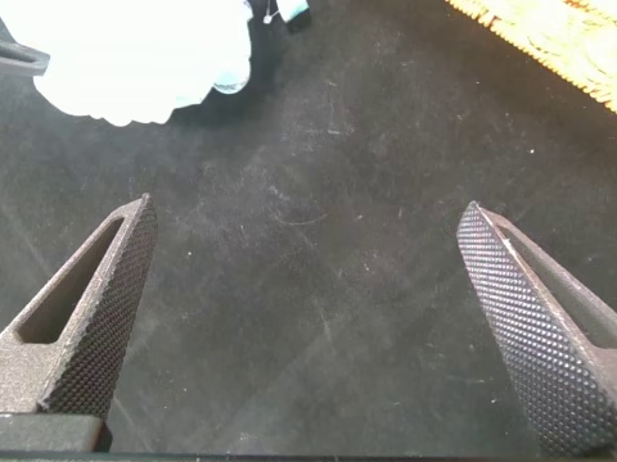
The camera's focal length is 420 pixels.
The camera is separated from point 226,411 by 264 millimeters.
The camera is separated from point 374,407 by 240 millimeters.
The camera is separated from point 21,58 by 210 millimeters.
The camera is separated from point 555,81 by 222 millimeters.
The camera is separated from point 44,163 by 310 millimeters.
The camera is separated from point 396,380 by 238 millimeters.
